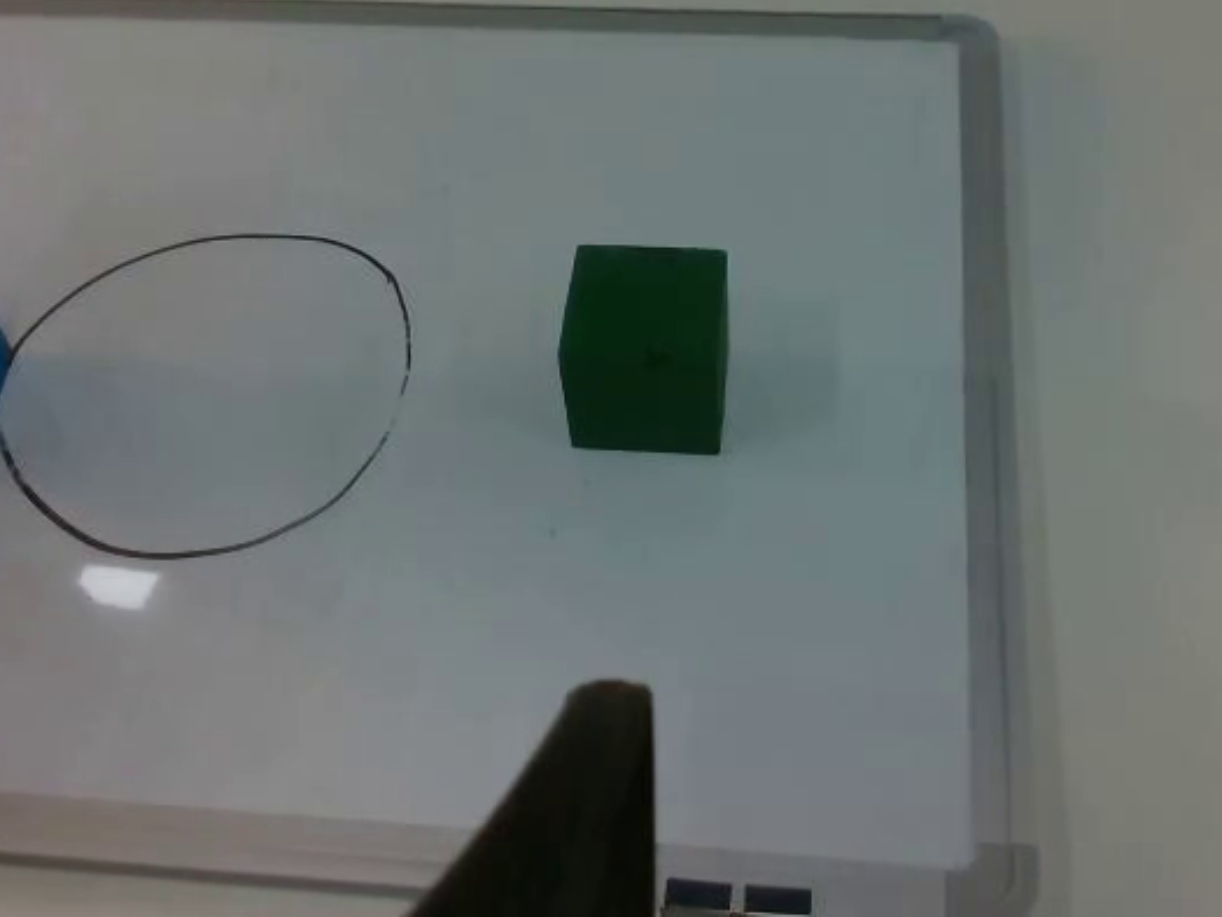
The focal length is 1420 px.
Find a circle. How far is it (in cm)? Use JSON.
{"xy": [204, 393], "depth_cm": 49.1}
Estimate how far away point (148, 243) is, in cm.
54.1
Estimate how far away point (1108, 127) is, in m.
0.563
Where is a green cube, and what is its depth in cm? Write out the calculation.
Pixel: (647, 348)
Edges: (638, 452), (648, 247)
Size in pixels = √((648 - 638)² + (452 - 247)²) = 205 px
Real size ≈ 6.7 cm
Depth = focal length · real size / size in pixels = 1420 · 6.7 / 205 = 46.4 cm
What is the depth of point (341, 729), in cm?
40.8
